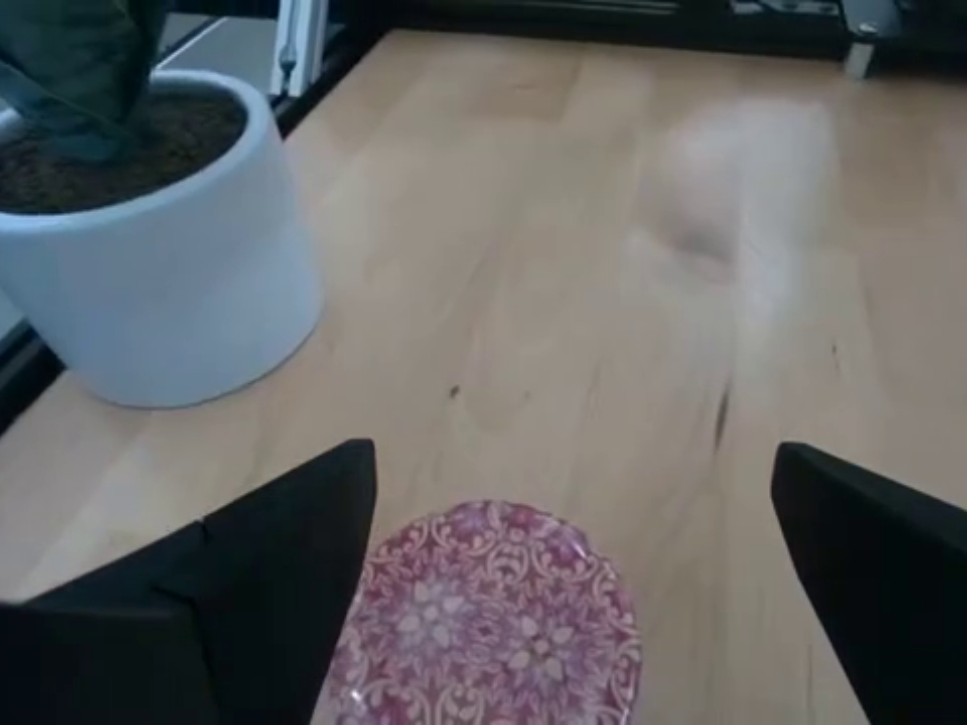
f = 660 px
How far do I shift left or right to line up with the white pot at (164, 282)?
Options: right by 0.114 m | left by 0.114 m
=> left by 0.114 m
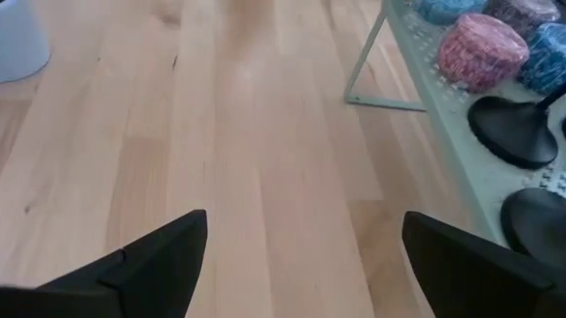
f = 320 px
How far do I shift left or right to line up with the white plant pot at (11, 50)?
Options: right by 0.280 m | left by 0.280 m
=> left by 0.280 m
